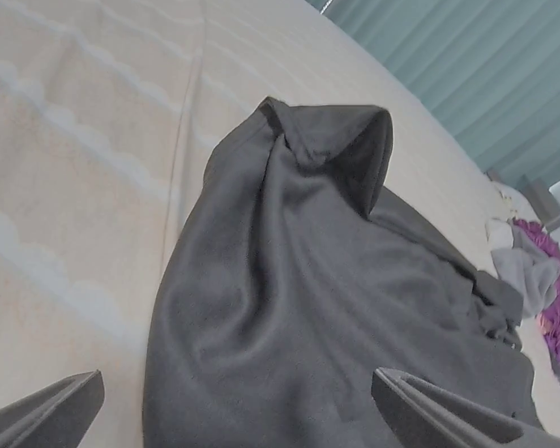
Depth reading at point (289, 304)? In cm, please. 16.6
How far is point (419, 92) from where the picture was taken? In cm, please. 144.3
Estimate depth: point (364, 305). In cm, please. 21.1
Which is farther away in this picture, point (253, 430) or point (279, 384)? point (279, 384)
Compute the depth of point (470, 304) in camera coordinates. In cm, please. 34.2
